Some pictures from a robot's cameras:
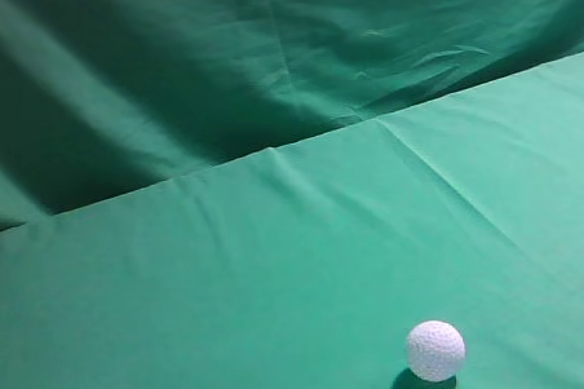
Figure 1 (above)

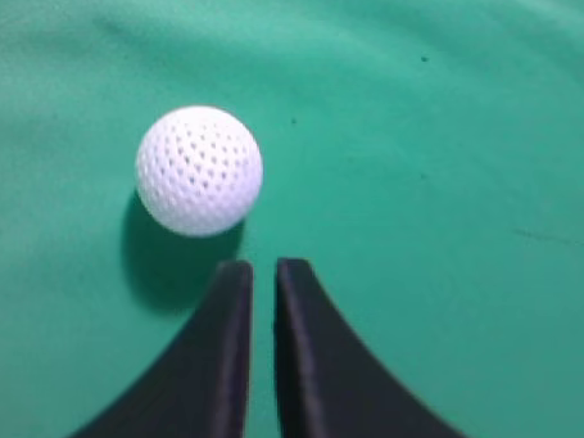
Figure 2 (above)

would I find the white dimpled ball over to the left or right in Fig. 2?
Left
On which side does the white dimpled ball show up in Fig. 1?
Right
